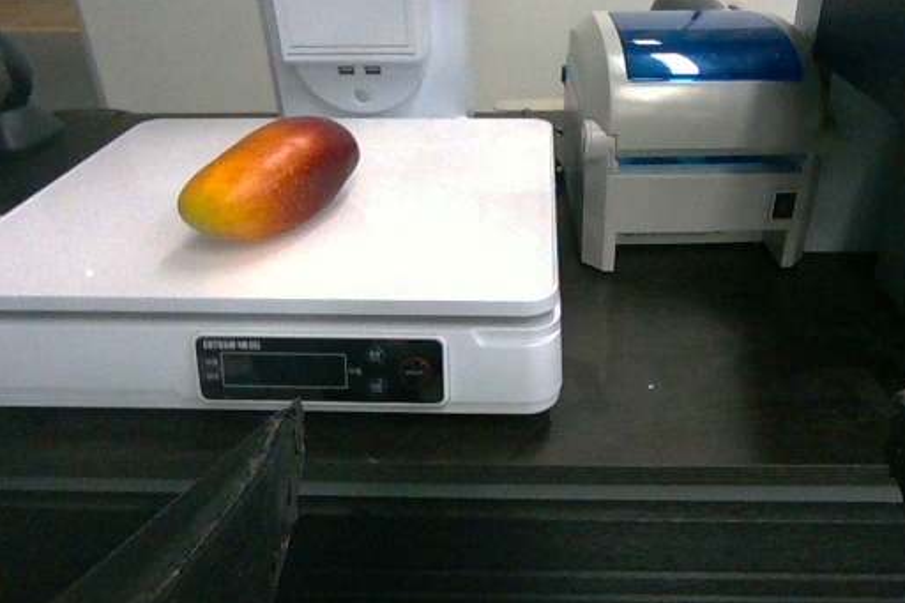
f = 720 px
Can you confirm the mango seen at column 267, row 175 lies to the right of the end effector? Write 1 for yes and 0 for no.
0

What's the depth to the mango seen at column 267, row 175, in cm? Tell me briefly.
Roughly 39.6 cm from the viewpoint.

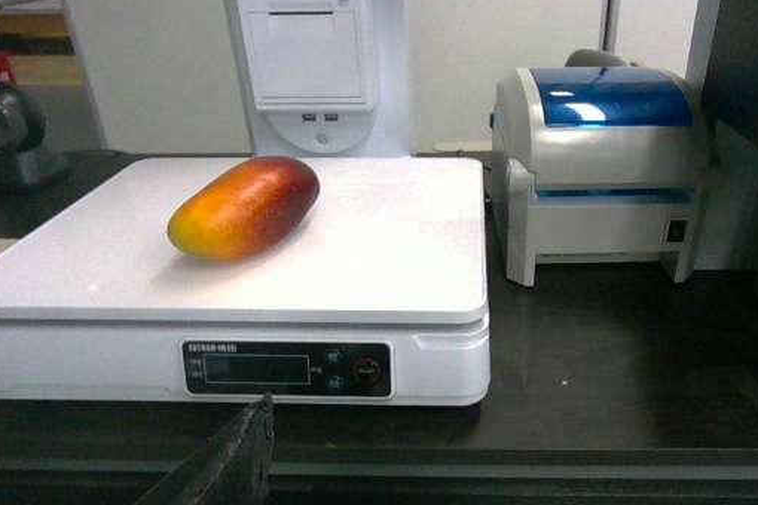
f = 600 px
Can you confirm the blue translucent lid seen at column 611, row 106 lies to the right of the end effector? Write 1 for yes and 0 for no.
1

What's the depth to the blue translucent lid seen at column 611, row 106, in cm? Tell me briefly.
Roughly 50.0 cm from the viewpoint.

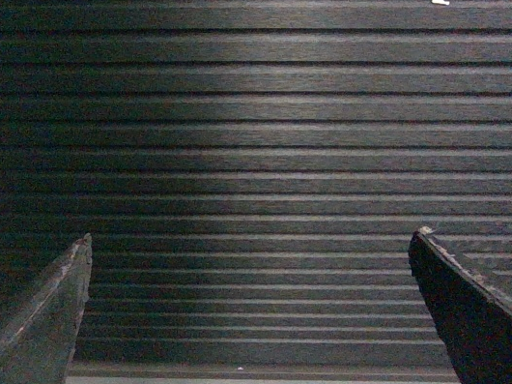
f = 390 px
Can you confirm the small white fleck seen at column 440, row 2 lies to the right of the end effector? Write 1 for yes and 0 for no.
1

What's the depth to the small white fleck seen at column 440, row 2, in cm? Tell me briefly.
Roughly 25.5 cm from the viewpoint.

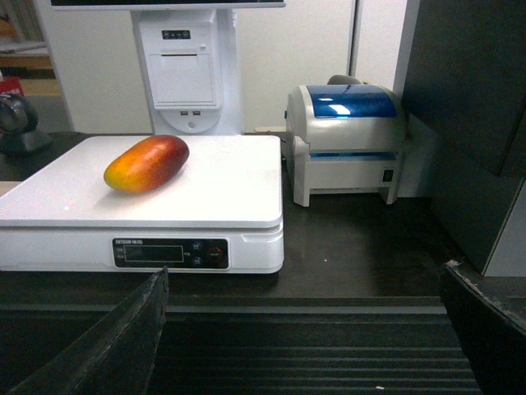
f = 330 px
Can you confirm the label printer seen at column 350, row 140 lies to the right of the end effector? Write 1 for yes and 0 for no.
1

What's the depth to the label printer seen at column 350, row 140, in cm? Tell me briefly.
Roughly 50.0 cm from the viewpoint.

